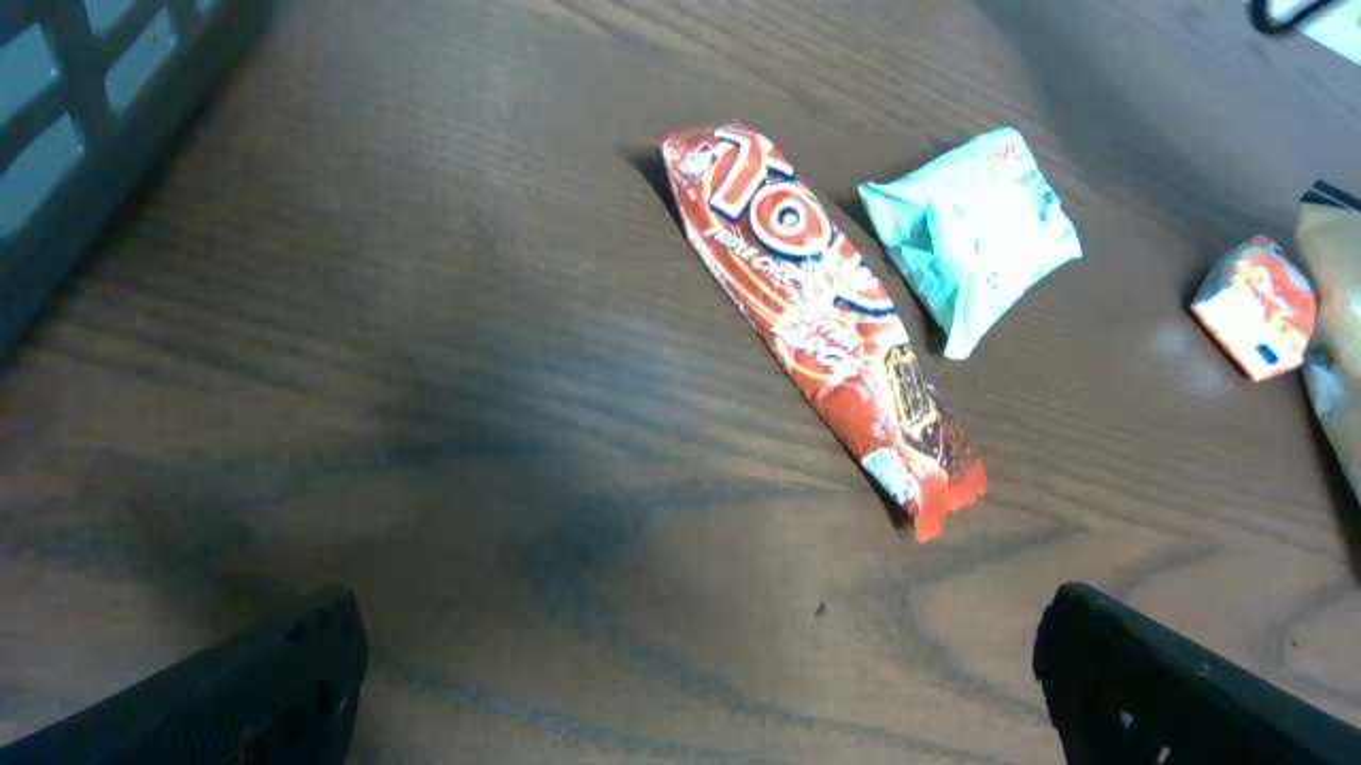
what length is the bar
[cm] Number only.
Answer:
16.2
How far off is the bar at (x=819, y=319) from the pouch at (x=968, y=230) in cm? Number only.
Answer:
9.2
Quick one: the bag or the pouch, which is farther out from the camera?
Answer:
bag
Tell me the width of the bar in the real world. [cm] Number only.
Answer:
4.4
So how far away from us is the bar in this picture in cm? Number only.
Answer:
23.3
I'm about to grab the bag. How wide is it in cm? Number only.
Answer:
6.1
